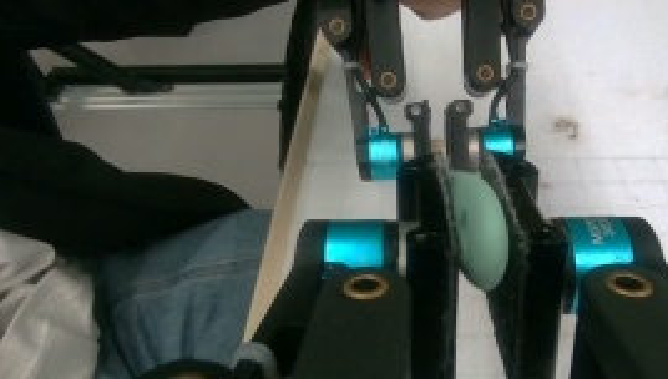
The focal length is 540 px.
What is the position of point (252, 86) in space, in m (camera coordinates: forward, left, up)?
(1.557, 0.220, 0.291)

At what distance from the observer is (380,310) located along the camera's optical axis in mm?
66

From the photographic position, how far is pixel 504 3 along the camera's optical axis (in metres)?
0.164

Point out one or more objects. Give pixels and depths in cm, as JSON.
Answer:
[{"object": "utensil", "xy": [472, 230], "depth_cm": 9.2}]

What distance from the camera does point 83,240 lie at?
1.203ft

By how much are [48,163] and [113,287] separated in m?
0.100

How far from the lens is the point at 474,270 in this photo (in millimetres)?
92

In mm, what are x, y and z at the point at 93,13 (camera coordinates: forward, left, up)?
(319, 132, 98)

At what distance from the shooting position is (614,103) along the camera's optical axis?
0.347m

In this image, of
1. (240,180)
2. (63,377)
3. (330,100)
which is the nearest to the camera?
(63,377)

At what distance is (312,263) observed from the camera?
0.281 ft

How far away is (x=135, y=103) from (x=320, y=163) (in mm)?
1358

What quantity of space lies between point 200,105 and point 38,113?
108.7cm

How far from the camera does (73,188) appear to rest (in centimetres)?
33.7

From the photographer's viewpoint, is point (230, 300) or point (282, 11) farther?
point (282, 11)

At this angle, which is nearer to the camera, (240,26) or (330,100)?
(330,100)

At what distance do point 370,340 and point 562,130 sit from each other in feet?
1.037

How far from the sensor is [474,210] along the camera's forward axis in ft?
0.302
